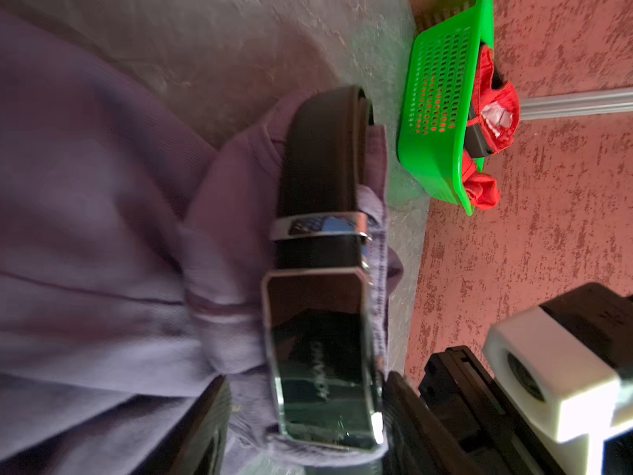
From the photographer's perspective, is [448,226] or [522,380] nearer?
[522,380]

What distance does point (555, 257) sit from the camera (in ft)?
1.984

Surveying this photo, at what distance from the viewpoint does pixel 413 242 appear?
611 millimetres

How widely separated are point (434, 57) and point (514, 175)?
40.9cm

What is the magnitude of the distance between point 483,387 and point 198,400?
169 mm

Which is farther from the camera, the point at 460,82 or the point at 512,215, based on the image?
the point at 512,215

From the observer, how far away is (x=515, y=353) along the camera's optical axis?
0.359 feet

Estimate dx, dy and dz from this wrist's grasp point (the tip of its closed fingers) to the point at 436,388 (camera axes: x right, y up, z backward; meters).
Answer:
(0.084, -0.045, -0.087)

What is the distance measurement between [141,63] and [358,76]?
0.239 metres

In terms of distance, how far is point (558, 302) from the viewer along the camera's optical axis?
11.5 cm

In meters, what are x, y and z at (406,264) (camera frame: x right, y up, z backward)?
(0.196, -0.055, -0.590)

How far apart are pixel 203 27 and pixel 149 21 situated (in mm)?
31

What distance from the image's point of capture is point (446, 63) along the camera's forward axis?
0.384m

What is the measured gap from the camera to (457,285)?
0.700 meters

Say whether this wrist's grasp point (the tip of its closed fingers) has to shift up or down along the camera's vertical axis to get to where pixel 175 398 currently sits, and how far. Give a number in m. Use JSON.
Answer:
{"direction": "down", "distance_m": 0.028}

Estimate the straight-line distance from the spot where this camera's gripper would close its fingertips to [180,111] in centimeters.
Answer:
14.0

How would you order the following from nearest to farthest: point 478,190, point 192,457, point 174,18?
point 192,457 → point 174,18 → point 478,190

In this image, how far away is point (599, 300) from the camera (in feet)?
0.360

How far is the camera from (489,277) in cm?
66.7

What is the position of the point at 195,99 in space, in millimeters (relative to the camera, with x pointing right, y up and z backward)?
(-68, 72, -146)

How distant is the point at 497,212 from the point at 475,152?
0.218m

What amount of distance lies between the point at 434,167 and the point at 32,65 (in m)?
0.420

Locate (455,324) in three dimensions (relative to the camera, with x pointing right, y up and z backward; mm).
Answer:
(356, -208, -696)

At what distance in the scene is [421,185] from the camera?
1.964 feet

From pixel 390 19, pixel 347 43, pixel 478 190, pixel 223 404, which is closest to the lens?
pixel 223 404

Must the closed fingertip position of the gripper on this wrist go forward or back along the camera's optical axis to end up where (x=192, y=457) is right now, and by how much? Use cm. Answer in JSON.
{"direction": "back", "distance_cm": 3.1}

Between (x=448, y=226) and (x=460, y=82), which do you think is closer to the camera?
(x=460, y=82)
